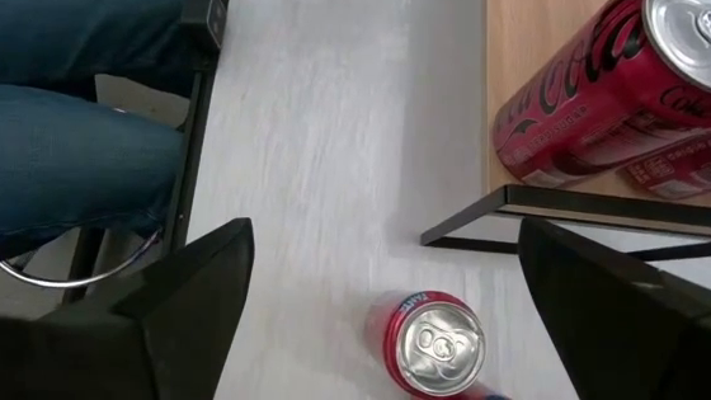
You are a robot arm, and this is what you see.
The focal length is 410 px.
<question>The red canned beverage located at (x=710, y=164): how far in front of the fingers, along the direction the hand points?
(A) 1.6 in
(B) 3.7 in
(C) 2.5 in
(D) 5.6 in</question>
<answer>B</answer>
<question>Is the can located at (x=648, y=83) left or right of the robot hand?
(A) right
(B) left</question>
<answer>A</answer>
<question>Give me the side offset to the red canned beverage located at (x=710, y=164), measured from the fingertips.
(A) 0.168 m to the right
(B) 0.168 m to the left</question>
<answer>A</answer>
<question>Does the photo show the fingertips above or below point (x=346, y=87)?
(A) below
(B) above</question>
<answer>A</answer>
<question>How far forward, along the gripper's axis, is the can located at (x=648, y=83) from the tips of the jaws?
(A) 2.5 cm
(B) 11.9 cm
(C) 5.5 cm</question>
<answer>C</answer>
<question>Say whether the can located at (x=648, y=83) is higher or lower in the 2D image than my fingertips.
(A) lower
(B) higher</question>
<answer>B</answer>
